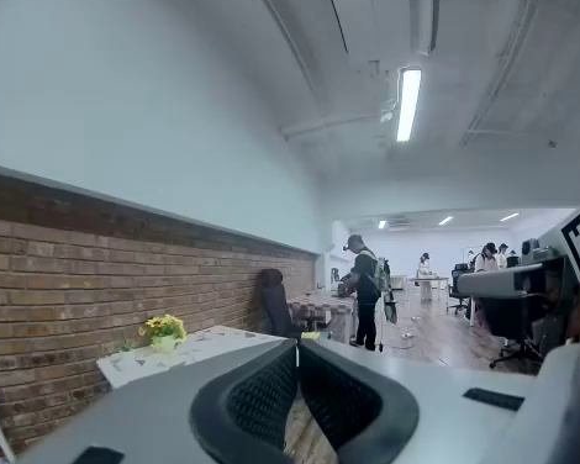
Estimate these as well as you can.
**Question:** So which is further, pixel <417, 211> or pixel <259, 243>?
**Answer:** I think pixel <417, 211>.

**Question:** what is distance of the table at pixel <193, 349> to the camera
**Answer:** Roughly 2.5 ft.

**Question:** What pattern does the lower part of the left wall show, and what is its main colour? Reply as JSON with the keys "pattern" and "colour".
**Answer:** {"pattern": "brick", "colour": "brown"}

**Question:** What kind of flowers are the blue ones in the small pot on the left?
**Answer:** The flowers are yellow, not blue.

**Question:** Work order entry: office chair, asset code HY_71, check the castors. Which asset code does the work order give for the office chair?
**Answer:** The asset code for the office chair is HY_71.

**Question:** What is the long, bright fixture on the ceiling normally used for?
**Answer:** Lighting the room

